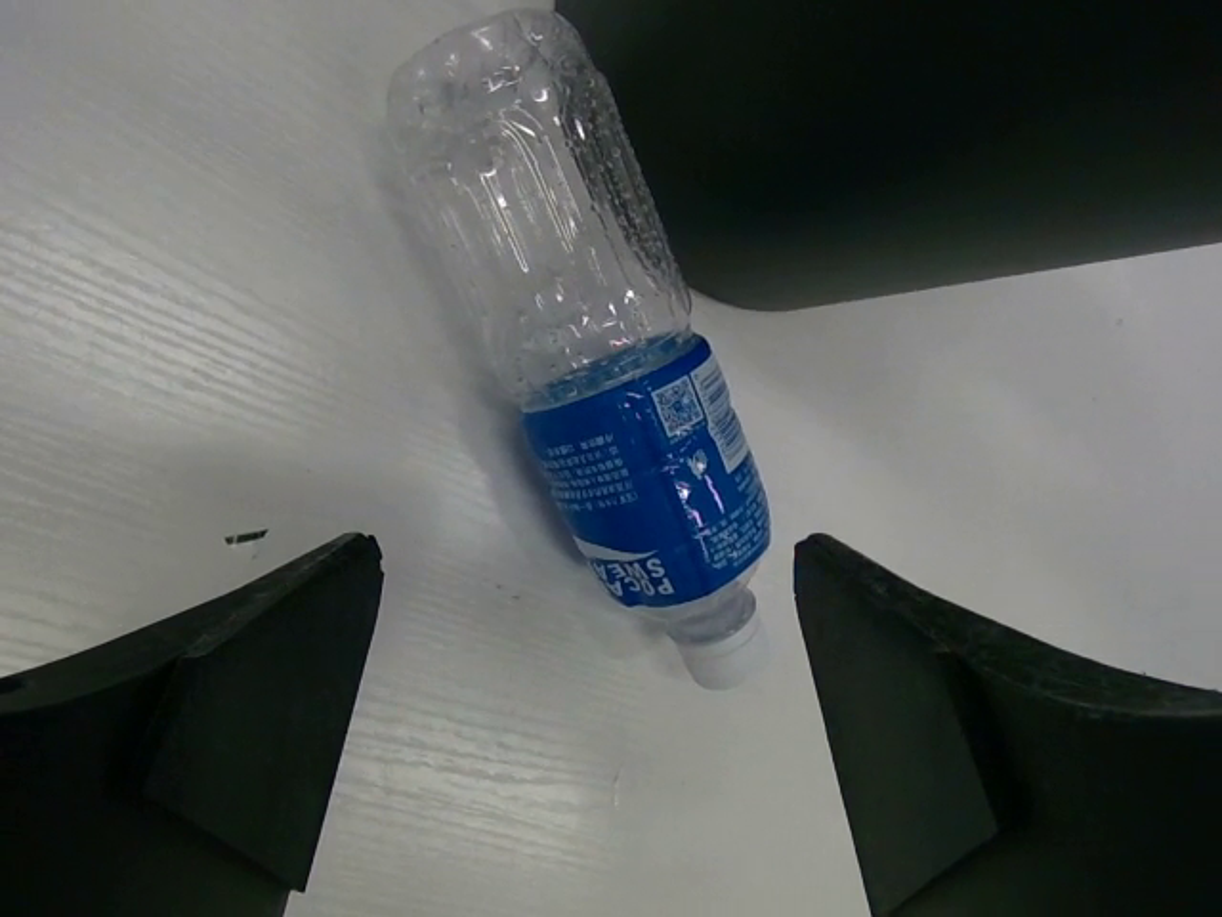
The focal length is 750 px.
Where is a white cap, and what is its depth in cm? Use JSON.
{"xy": [722, 663], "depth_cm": 24.8}
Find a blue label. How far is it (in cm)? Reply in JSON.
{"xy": [646, 463], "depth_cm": 20.8}
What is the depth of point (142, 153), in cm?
19.9
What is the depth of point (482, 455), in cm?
24.7
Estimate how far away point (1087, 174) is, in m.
0.148
